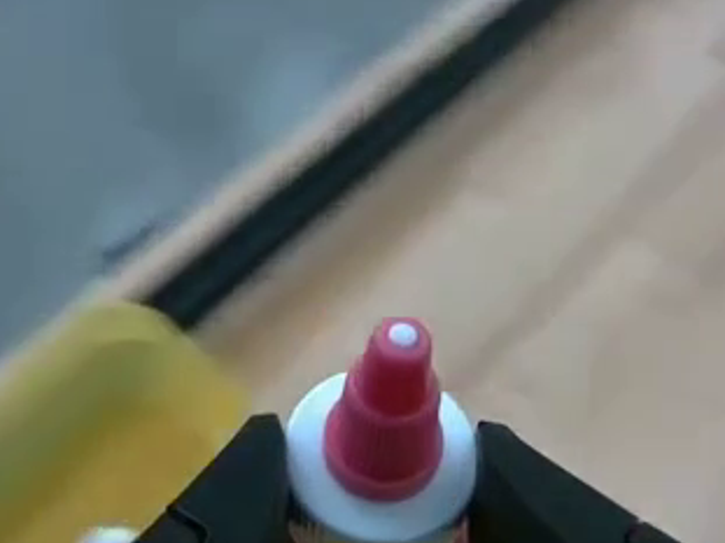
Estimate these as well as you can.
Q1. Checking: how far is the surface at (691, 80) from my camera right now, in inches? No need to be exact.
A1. 15 in

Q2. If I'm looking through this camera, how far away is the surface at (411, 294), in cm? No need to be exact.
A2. 31 cm

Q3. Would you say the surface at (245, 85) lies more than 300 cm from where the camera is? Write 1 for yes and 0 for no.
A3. 0

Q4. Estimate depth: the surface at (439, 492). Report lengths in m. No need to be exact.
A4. 0.09 m

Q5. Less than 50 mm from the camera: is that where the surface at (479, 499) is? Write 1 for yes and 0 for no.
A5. 0

